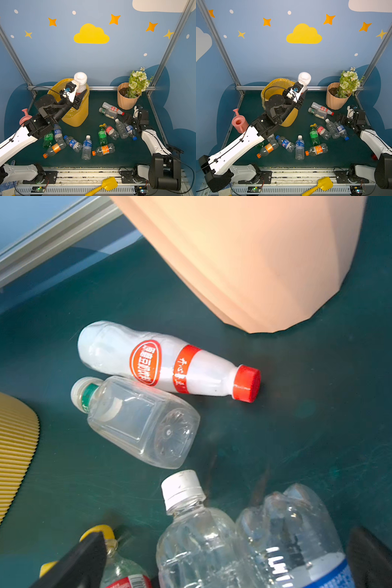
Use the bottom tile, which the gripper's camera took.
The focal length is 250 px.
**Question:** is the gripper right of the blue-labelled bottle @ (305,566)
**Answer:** no

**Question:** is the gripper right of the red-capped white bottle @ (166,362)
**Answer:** yes

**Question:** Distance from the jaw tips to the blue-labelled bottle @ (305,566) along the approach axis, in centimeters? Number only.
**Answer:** 2.4

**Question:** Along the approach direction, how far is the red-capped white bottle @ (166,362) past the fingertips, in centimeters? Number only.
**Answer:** 16.6

